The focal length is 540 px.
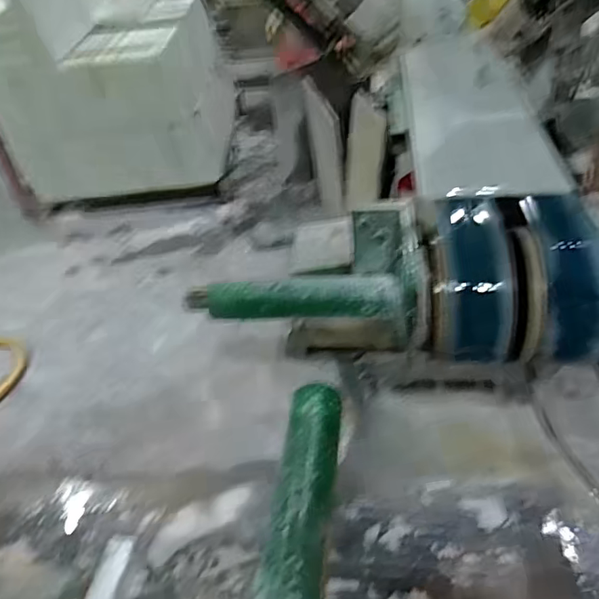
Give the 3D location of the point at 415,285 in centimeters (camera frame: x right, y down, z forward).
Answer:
(21.0, -2.5, 97.8)

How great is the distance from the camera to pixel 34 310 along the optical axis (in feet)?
6.93

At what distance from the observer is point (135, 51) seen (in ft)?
7.17

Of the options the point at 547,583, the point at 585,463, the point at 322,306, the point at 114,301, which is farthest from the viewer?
the point at 114,301

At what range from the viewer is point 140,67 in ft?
7.22

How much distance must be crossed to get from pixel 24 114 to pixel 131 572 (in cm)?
221.3

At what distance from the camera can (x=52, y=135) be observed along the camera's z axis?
232.9 centimetres

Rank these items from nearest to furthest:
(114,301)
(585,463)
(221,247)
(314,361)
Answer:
(585,463) < (314,361) < (114,301) < (221,247)

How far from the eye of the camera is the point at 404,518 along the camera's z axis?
1.37m

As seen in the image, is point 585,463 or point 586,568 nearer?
point 586,568

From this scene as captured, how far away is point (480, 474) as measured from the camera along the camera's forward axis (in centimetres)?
144.4

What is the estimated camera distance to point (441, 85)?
1.58 metres

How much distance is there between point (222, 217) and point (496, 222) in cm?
177.9

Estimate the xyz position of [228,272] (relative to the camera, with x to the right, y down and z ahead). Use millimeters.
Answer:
(-303, -116, 2283)

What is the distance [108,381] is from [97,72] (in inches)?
50.67

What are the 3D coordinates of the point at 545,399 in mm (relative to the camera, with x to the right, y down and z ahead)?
(708, 288, 1554)

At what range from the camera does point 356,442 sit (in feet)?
5.17

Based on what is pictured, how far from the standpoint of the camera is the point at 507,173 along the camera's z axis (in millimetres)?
1220

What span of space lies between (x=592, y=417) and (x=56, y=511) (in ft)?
4.93

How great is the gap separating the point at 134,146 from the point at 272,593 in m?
2.09

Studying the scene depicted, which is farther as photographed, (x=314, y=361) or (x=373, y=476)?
(x=314, y=361)

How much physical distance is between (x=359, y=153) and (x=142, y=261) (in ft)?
3.61

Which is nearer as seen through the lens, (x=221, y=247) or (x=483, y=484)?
(x=483, y=484)
